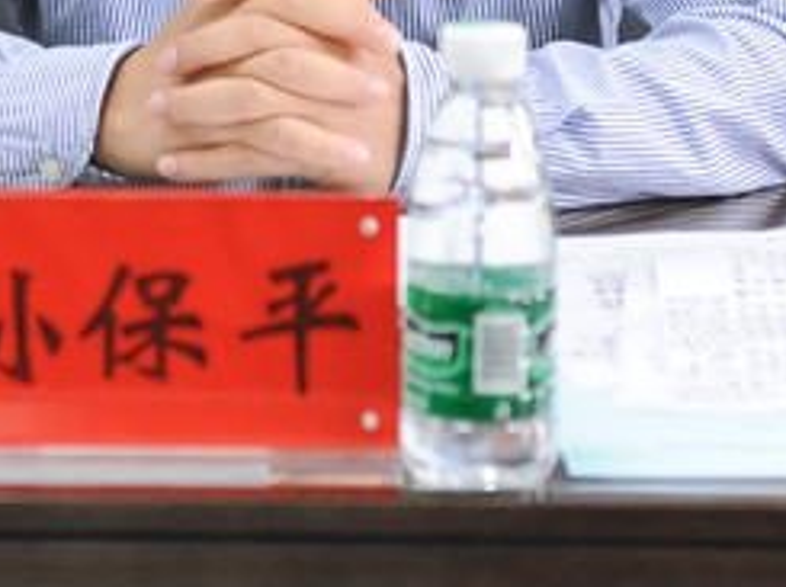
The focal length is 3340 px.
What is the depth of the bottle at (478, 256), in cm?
127.5
